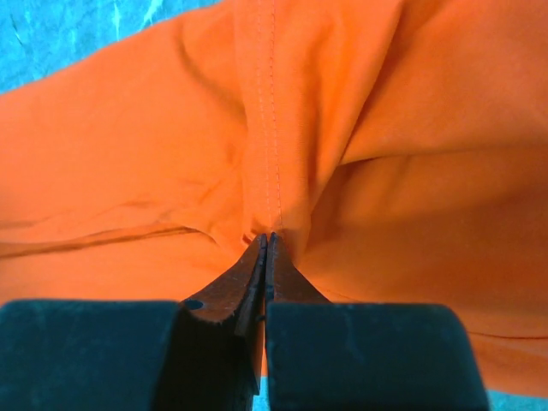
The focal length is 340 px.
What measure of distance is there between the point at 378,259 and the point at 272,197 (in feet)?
0.195

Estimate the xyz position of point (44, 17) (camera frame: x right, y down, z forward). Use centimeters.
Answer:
(-15.7, -12.4, 22.1)

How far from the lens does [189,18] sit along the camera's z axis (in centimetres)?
17.4

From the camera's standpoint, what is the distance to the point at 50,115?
0.217m

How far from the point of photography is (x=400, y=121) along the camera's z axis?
139 mm

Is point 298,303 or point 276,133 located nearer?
point 298,303

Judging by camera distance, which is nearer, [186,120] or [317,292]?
[317,292]

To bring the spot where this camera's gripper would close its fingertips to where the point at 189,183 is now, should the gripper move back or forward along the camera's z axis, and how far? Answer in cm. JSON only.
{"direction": "forward", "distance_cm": 3.5}

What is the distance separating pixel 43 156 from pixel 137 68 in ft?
0.333

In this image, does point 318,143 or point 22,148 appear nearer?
point 318,143

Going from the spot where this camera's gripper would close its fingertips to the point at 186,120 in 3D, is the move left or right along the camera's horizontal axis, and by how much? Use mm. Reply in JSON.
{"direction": "left", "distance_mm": 45}

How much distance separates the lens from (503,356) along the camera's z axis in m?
0.152

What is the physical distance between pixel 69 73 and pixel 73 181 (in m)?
0.069

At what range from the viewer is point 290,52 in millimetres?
142

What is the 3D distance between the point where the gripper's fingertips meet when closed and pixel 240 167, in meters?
0.044

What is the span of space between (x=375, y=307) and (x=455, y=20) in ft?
0.471

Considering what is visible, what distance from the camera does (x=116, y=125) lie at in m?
0.200

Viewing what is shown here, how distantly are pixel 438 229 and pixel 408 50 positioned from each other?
0.079 metres

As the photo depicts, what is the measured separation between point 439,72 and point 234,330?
5.25 inches

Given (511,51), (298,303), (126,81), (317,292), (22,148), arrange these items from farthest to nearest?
(22,148) > (126,81) > (511,51) > (317,292) > (298,303)

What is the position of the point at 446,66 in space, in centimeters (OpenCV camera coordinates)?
(6.7, -5.6, 13.5)

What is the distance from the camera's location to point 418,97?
0.138m

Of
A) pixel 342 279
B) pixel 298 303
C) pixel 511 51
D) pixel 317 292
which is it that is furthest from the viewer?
pixel 342 279

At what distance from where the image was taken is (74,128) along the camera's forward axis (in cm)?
21.4

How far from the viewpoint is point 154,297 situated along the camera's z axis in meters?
0.215

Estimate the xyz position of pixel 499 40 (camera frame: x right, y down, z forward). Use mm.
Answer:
(84, -63, 128)

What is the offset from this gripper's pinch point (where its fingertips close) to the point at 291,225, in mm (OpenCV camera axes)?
(10, -9, 3)
